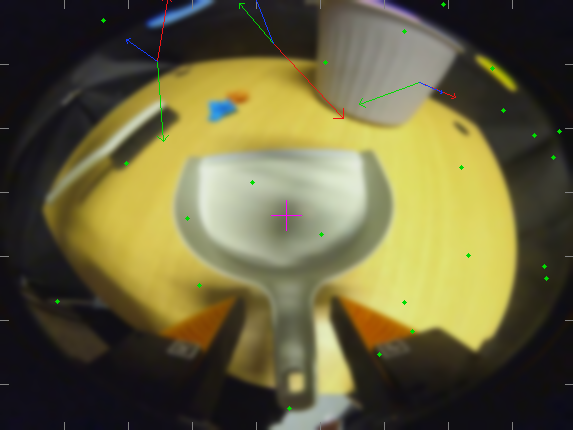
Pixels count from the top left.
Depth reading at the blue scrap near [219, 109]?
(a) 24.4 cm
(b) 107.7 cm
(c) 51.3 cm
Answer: (a) 24.4 cm
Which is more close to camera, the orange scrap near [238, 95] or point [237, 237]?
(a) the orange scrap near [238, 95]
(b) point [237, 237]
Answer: (b) point [237, 237]
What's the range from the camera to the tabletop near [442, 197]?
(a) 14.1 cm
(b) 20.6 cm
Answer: (b) 20.6 cm
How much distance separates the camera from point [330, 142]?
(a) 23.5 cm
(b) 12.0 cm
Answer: (a) 23.5 cm
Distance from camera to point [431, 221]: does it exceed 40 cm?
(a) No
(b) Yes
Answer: (a) No
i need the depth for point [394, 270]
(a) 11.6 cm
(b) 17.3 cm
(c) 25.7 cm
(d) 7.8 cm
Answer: (b) 17.3 cm
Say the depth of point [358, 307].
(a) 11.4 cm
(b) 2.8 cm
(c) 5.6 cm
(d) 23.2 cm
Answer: (a) 11.4 cm
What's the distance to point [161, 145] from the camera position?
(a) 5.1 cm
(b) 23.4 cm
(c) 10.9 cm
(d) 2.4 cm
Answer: (b) 23.4 cm
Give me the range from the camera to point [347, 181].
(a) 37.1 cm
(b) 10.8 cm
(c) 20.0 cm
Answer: (c) 20.0 cm
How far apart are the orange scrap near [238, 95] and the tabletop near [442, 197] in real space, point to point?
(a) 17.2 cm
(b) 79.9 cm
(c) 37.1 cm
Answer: (c) 37.1 cm
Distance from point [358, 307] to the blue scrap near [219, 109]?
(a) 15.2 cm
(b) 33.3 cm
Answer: (b) 33.3 cm
